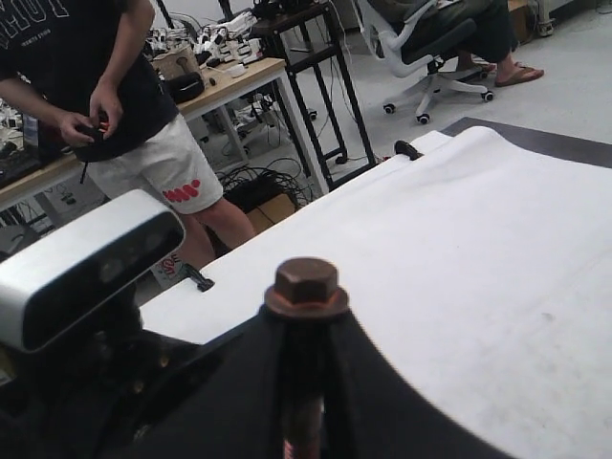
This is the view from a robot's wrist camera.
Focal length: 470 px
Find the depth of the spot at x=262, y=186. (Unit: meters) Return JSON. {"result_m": 2.235}
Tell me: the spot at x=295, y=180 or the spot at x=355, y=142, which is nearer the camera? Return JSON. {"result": "spot at x=295, y=180"}
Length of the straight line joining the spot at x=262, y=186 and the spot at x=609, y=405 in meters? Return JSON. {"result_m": 1.943}
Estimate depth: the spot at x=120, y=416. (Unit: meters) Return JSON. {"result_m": 0.175}
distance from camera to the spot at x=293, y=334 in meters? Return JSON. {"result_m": 0.108}
